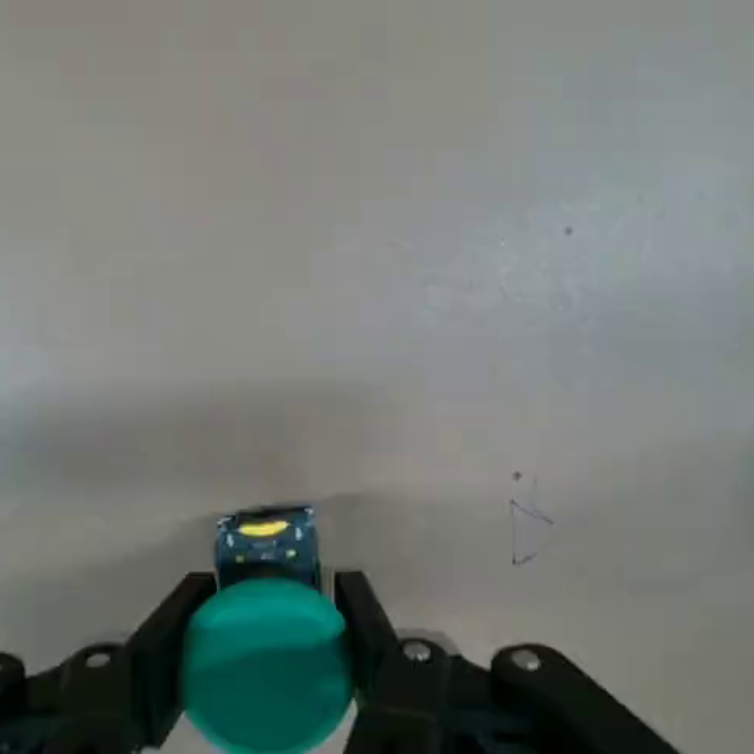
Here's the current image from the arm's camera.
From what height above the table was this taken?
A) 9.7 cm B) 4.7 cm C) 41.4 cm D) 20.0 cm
D
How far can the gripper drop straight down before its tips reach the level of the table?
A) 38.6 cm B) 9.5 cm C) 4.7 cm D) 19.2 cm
C
